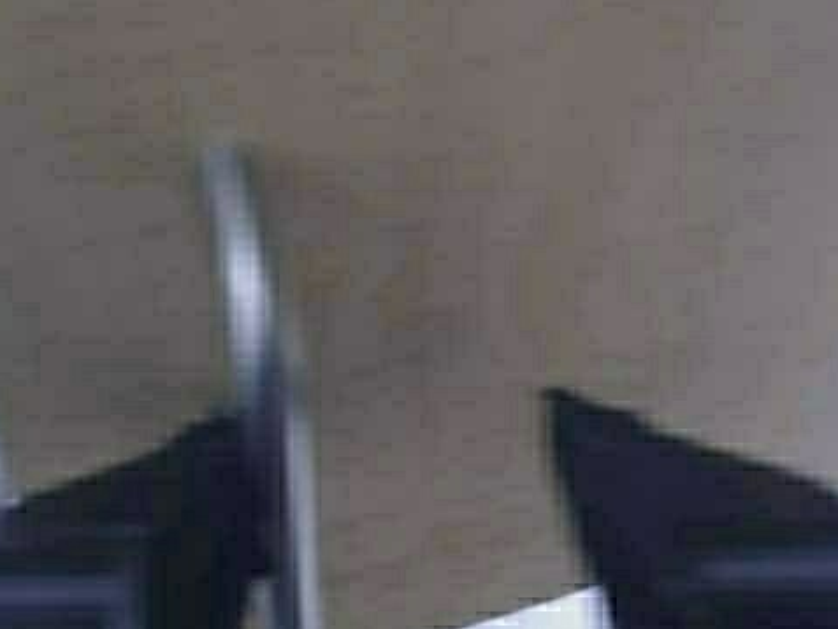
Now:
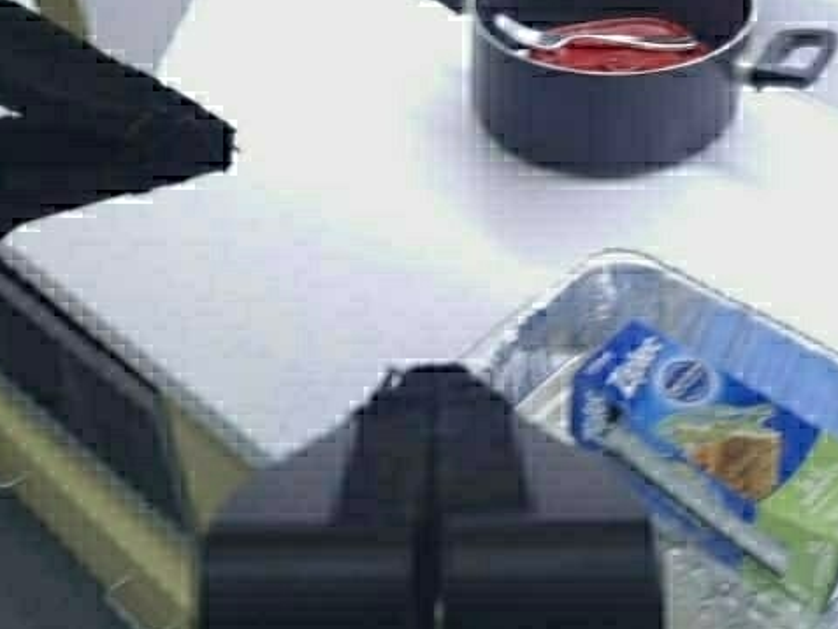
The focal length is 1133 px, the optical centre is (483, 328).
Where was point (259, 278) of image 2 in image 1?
out of view
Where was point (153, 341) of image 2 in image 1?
out of view
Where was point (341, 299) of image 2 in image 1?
out of view
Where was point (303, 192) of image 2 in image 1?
out of view
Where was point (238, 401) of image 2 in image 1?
out of view
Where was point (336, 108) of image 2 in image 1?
out of view
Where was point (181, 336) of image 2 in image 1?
out of view
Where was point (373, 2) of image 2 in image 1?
out of view
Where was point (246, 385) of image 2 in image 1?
out of view
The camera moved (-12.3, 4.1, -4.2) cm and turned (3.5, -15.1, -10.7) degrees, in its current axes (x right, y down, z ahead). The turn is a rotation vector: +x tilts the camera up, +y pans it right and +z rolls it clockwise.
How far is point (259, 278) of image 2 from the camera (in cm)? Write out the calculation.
In image 1: out of view, so can't triangulate
Estimated depth ≈ 81.1 cm
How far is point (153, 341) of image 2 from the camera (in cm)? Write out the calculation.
In image 1: out of view, so can't triangulate
Estimated depth ≈ 76.6 cm
